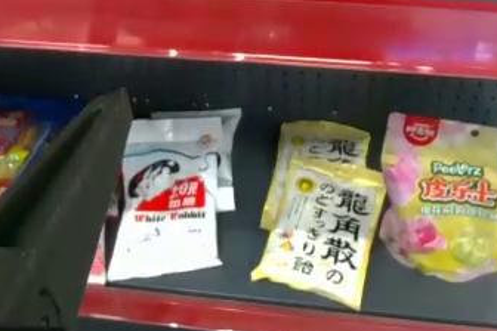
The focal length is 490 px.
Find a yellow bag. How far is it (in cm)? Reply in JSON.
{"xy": [320, 240], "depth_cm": 61.1}
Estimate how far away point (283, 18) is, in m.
0.262
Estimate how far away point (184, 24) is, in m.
0.269
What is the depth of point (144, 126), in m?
0.684
